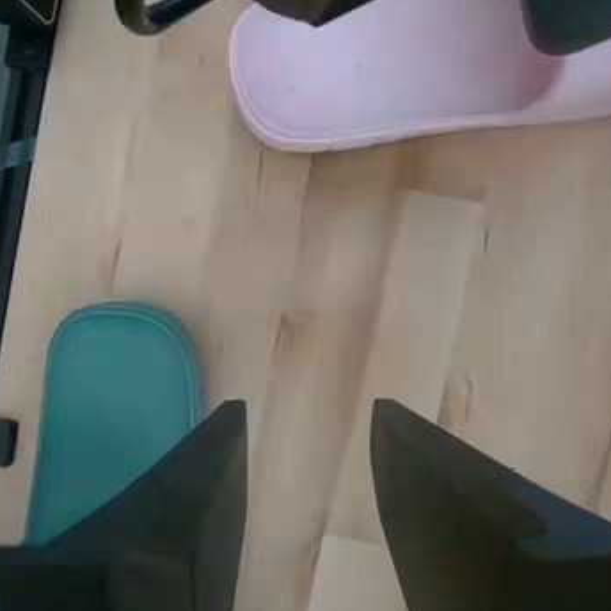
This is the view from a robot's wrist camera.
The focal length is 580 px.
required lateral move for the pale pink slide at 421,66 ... right
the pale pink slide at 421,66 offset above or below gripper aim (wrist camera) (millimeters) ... 74 up
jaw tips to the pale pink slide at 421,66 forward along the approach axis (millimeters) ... 232
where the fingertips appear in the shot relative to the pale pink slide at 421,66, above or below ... below
